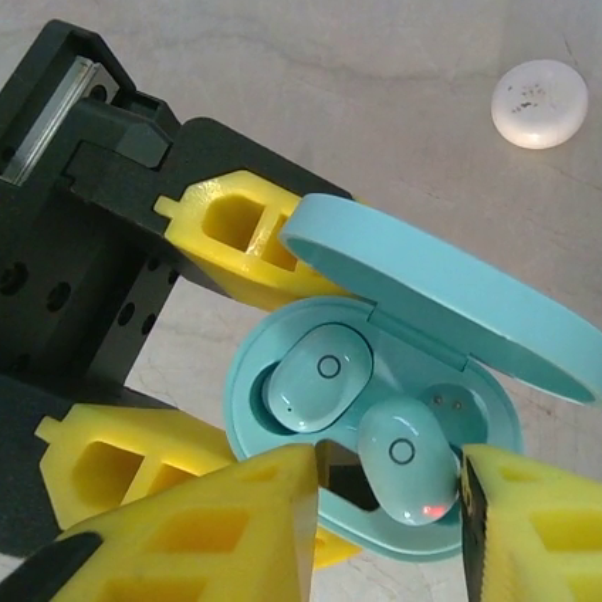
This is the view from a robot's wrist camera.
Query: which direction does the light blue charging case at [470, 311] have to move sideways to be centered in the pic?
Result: left
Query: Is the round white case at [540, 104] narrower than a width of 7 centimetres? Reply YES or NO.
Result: YES
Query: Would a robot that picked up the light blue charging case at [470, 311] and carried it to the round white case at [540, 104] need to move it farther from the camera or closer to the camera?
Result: farther
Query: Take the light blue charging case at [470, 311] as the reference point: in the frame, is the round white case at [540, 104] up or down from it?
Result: up
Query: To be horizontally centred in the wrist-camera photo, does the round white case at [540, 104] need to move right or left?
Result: left
